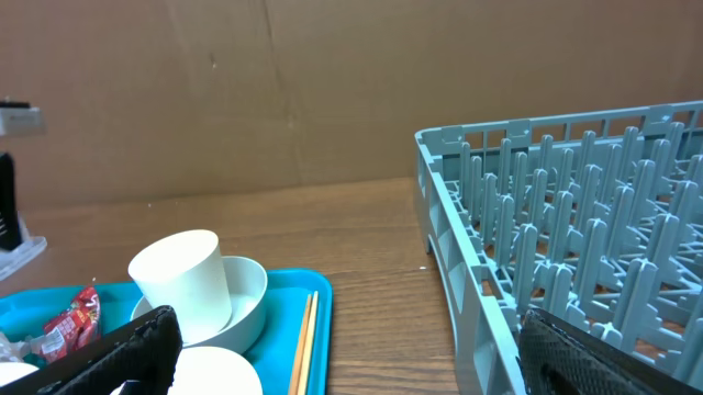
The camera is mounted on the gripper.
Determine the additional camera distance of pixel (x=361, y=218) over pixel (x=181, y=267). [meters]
0.217 m
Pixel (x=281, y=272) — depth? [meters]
0.392 m
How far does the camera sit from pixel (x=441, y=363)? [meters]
0.285 m
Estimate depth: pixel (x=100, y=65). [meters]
0.567 m
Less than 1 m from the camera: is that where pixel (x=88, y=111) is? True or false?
true
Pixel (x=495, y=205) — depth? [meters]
0.415 m
